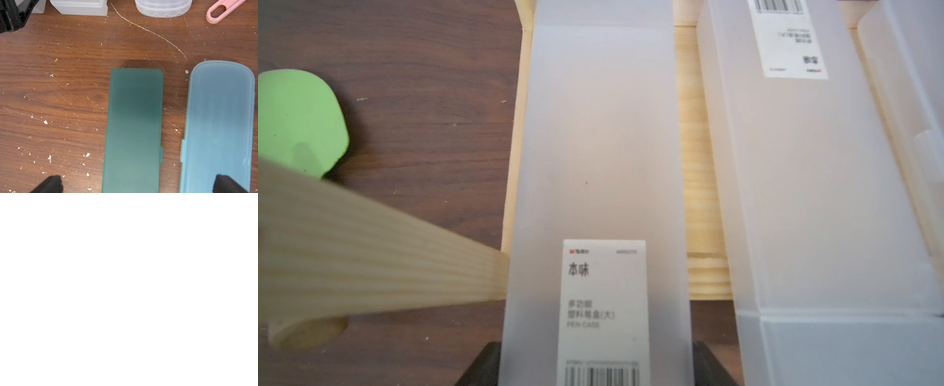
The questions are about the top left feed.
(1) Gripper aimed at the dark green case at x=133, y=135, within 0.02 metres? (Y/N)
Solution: N
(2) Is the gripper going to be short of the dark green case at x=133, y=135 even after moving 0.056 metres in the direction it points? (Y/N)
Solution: Y
